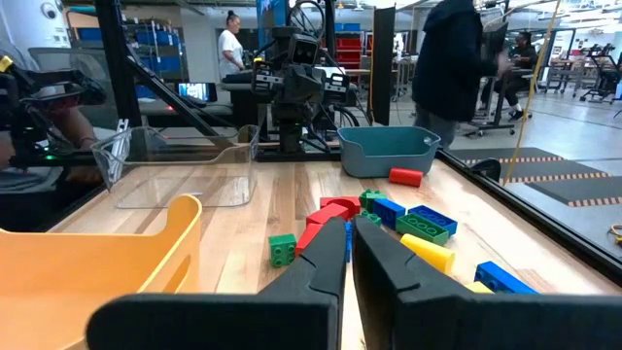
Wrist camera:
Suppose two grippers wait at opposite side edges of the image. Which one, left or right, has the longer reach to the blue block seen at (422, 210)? left
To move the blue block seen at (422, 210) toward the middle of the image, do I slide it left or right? left
